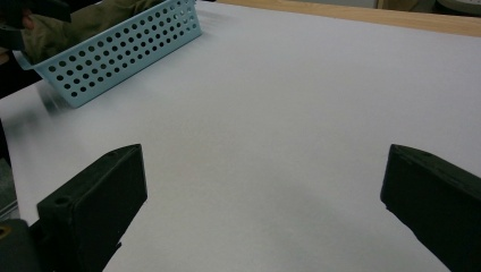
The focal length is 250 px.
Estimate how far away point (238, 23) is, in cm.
48.7
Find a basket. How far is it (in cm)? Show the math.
Position in the image: (124, 51)
Opposite edges: (45, 81), (199, 25)
Span in the image = √((199 - 45)² + (81 - 25)²) = 164 px
Real span ≈ 27.1 cm
Depth = focal length × real span / span in the image = 250 × 27.1 / 164 = 41.3 cm
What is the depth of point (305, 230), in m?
0.179
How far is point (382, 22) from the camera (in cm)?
39.9
